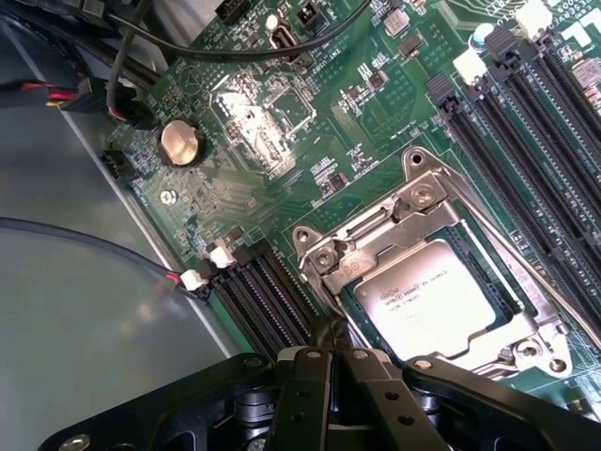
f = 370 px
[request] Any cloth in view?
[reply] No.
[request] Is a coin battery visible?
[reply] Yes.
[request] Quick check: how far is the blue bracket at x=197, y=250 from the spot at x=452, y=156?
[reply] Blue bracket not visible.
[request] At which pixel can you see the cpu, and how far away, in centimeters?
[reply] x=426, y=296, 14.1 centimeters
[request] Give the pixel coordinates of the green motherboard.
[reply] x=254, y=123
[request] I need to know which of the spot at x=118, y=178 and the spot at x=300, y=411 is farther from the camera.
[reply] The spot at x=118, y=178.
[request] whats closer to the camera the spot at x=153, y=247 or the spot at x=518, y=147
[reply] The spot at x=518, y=147.
